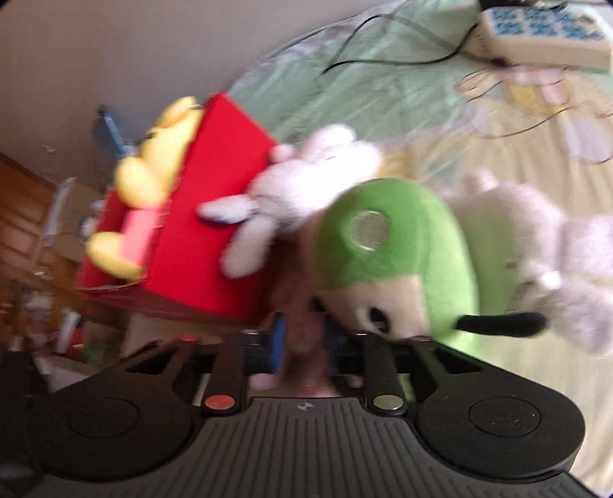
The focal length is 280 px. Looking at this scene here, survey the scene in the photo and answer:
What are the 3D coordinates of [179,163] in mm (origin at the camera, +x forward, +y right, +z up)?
(203, -100, 67)

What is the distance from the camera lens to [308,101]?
36.8cm

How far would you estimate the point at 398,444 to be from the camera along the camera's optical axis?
0.044 metres

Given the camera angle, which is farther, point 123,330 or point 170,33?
point 123,330

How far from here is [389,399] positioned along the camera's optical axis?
0.189ft

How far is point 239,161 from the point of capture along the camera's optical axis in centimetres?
24.7

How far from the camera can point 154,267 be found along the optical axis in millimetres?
171

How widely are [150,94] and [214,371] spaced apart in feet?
3.156

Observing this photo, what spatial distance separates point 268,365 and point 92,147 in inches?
61.66

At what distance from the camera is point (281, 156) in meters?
0.259

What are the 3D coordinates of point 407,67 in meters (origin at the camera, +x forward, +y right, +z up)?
(0.282, 0.122, 0.219)

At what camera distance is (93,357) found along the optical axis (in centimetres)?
149.6

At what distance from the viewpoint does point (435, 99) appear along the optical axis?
242 mm

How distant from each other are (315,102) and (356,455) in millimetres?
395

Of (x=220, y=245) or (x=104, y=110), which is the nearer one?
(x=220, y=245)

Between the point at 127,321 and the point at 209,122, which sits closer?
the point at 209,122

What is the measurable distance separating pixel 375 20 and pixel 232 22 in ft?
1.049

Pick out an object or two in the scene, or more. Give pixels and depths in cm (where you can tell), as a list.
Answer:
- power strip (544, 34)
- box (199, 229): 20.4 cm
- yellow plush (152, 172): 19.2 cm
- white plush bear (306, 172): 21.9 cm
- green plush (403, 238)
